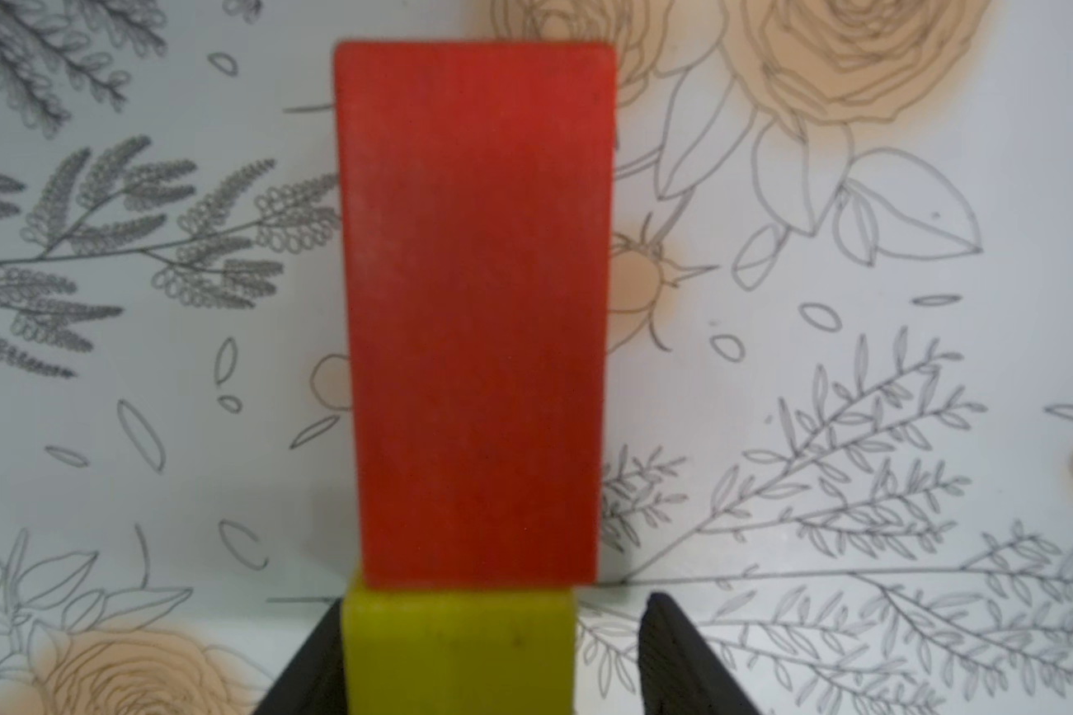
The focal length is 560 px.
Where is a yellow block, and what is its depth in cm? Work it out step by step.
Pixel: (458, 699)
Endpoints: (346, 688), (573, 688)
Size in pixels = 573 - 346 = 227 px
Actual size ≈ 2.9 cm
Distance = focal length · actual size / size in pixels = 560 · 2.9 / 227 = 7.2 cm
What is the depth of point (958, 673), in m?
0.107
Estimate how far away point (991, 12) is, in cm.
8.3
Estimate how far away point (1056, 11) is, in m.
0.083
